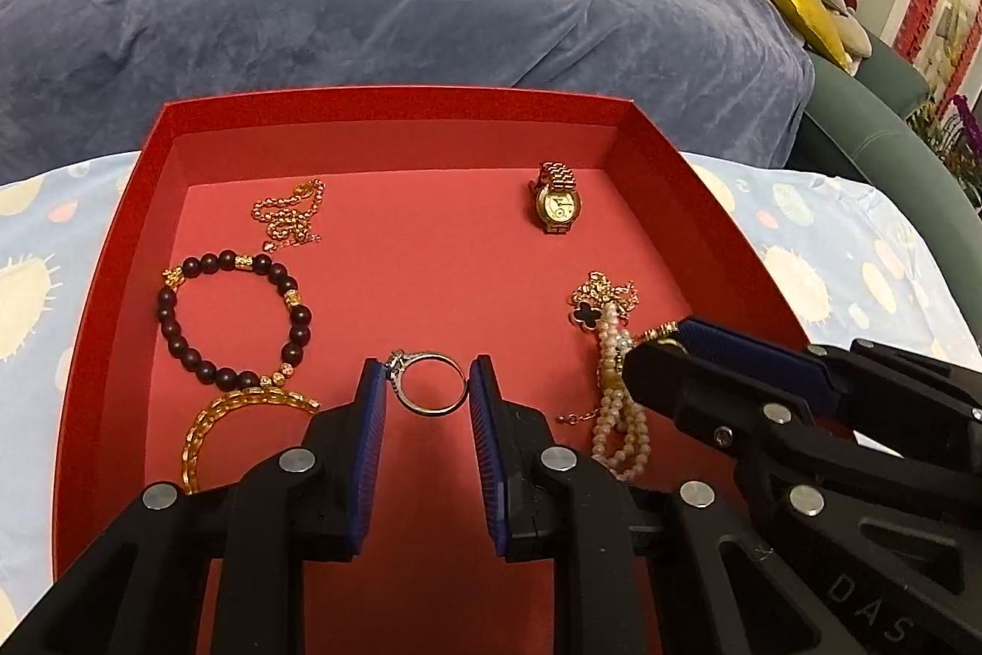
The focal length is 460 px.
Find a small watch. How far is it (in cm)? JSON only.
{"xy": [557, 199], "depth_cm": 21.1}
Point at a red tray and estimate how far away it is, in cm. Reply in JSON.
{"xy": [429, 255], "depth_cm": 19.8}
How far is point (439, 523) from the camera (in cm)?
12.7
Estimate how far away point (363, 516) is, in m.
0.074
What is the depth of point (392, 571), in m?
0.114
